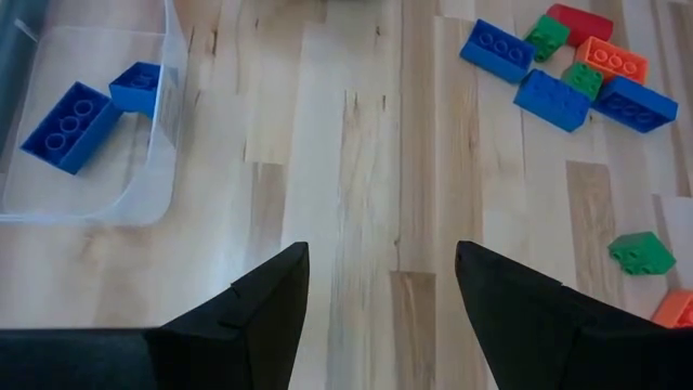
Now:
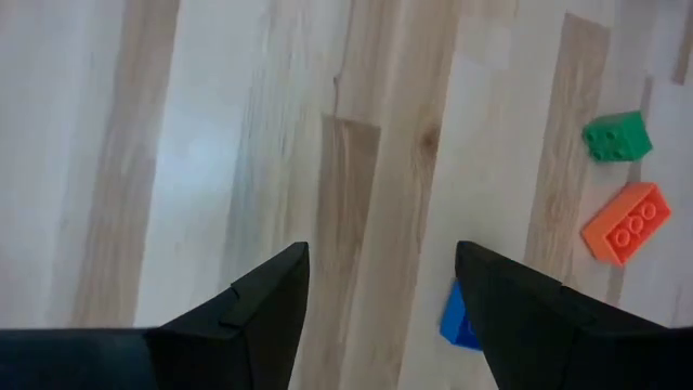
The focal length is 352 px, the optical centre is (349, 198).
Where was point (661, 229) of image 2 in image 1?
out of view
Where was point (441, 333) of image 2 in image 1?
out of view
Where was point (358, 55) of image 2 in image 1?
[410, 222]
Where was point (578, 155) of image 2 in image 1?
[611, 271]
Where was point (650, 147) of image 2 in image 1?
[673, 261]
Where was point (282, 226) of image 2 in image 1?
[368, 365]
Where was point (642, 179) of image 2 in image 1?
[683, 286]
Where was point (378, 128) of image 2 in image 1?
[433, 274]
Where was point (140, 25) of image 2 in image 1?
[260, 227]
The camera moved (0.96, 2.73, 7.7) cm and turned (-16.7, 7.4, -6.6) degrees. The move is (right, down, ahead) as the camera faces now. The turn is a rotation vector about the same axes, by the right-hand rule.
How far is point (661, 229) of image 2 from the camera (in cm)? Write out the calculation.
Match in image 1: out of view, so can't triangulate
Depth ≈ 30.3 cm
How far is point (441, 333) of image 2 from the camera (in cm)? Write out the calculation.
Match in image 1: out of view, so can't triangulate
Depth ≈ 24.8 cm
